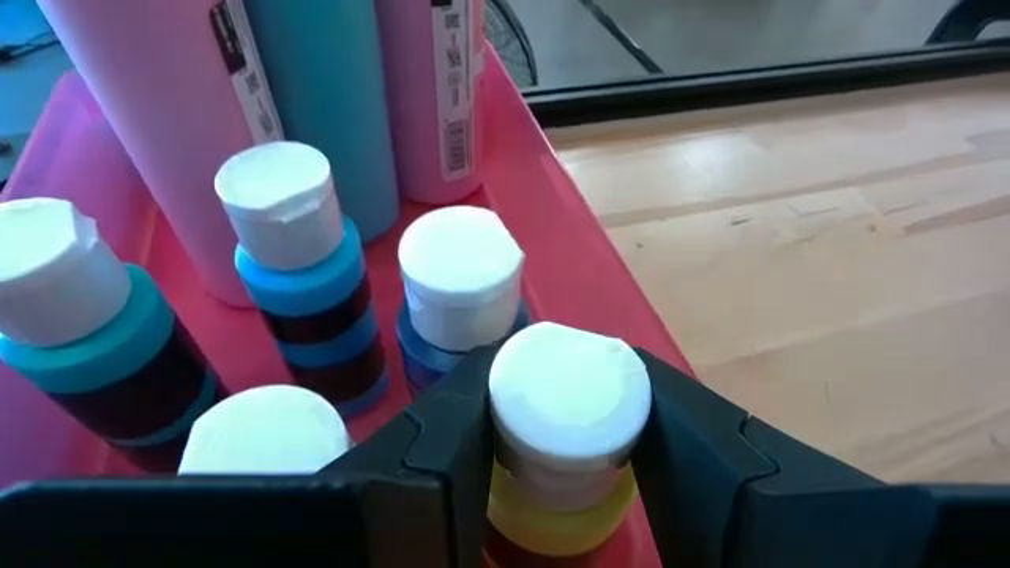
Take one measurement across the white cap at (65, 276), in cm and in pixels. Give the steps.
Actual size ≈ 3.2 cm
Endpoints: (65, 201), (65, 343)
Size in pixels = 343 − 201 = 142 px
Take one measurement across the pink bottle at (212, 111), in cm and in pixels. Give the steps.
Actual size ≈ 4.9 cm
Endpoints: (132, 158), (264, 81)
Size in pixels = √((264 − 132)² + (158 − 81)²) = 153 px
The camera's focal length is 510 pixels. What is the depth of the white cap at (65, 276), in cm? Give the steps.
Distance from the camera = focal length × actual size / size in pixels = 510 × 3.2 / 142 = 11.5 cm
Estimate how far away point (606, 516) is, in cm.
9.6
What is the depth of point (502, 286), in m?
0.109
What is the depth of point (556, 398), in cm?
8.3
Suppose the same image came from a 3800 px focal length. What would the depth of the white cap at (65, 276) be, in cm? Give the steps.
Distance from the camera = focal length × actual size / size in pixels = 3800 × 3.2 / 142 = 85.6 cm
